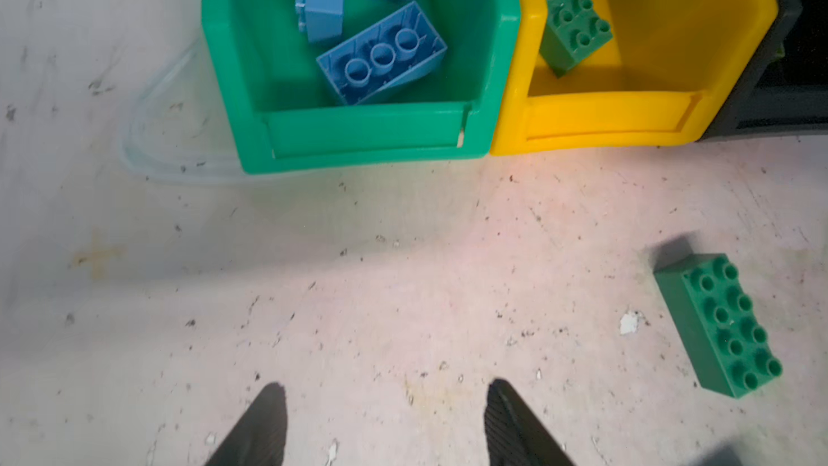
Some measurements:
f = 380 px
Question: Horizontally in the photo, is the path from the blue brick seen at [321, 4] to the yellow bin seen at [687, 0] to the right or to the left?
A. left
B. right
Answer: B

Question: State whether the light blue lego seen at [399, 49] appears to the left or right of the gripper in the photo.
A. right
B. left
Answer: A

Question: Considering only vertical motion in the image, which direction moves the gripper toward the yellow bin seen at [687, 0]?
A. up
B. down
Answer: A

